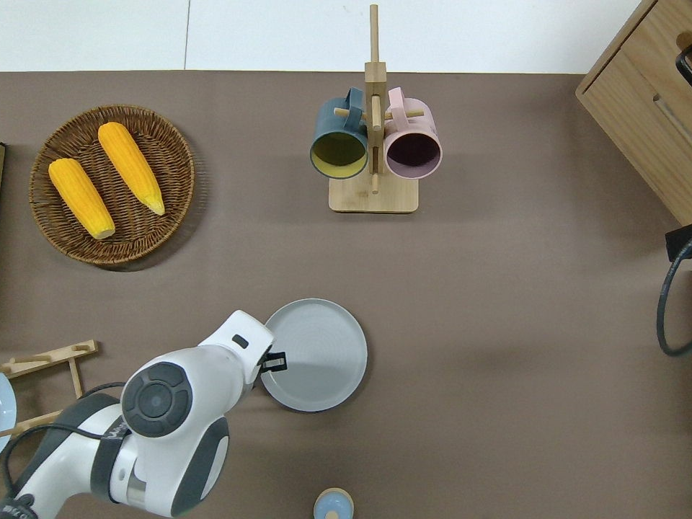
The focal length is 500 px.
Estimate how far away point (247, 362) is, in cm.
62.4
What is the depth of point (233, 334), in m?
0.63
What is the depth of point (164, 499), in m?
0.51
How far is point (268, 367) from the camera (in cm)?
74.4
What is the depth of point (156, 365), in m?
0.50
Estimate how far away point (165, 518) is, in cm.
52.1
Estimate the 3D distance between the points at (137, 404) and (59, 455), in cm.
10.9
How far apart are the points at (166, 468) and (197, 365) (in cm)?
10.3
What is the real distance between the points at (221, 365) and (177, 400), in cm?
8.2
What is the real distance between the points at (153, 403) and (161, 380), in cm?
2.2
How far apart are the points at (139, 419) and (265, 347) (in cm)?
18.3
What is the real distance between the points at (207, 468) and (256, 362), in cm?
13.8
